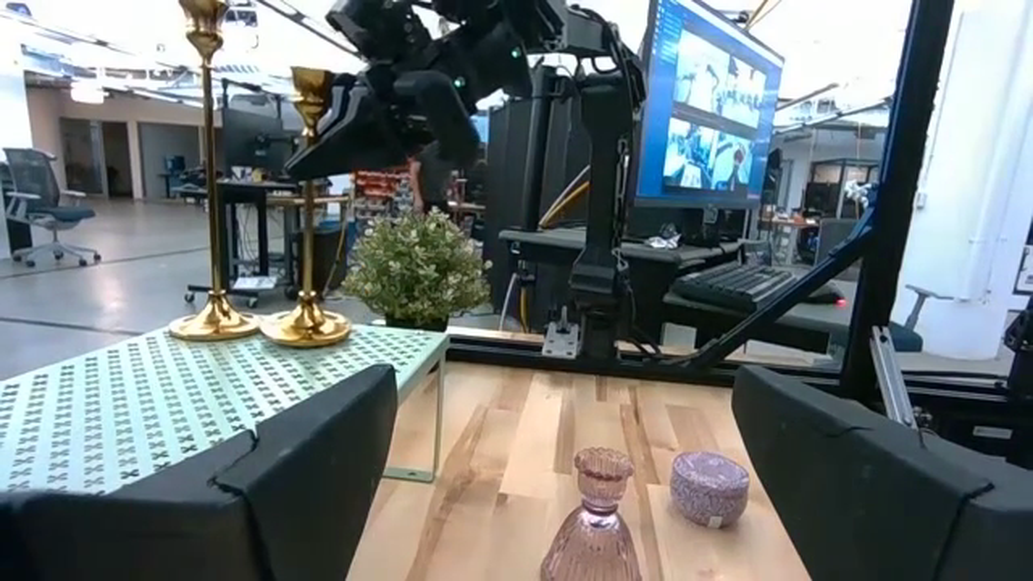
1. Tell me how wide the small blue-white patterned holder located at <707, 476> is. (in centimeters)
6.0 cm
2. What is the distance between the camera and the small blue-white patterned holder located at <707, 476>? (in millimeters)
415 mm
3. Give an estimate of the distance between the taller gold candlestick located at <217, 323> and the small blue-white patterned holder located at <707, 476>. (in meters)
0.376 m
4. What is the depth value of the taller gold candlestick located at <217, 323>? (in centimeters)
33.6 cm
